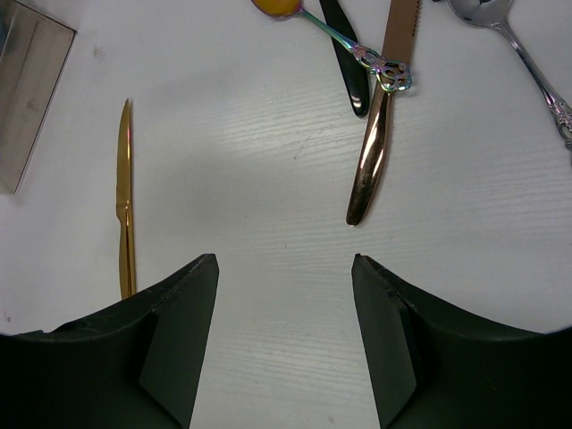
Prompt: Reading the picture as a north-up map, is the copper knife at pixel (380, 134) further north than the gold knife at pixel (126, 206)?
Response: yes

Prompt: Would the gold knife at pixel (126, 206) need a longer hook than the silver spoon at pixel (514, 40) to pull it in to the camera?
Response: yes

Prompt: Which piece, right or left, would the gold knife at pixel (126, 206) land in if the picture were sliced top to bottom at a point between the gold knife at pixel (126, 206) and the iridescent handle at pixel (349, 40)?
Response: left

Prompt: Rebuilding this photo as paper cutout layers, should the silver spoon at pixel (514, 40) be placed behind the gold knife at pixel (126, 206)?
Response: no

Prompt: Which is horizontally closer to the right edge of the image, the gold knife at pixel (126, 206) or the copper knife at pixel (380, 134)?
Response: the copper knife

Prompt: To give the iridescent handle at pixel (349, 40) more sideways clearance from the silver spoon at pixel (514, 40), which way should the iridescent handle at pixel (349, 40) be slid in the image, left or right?
Response: left

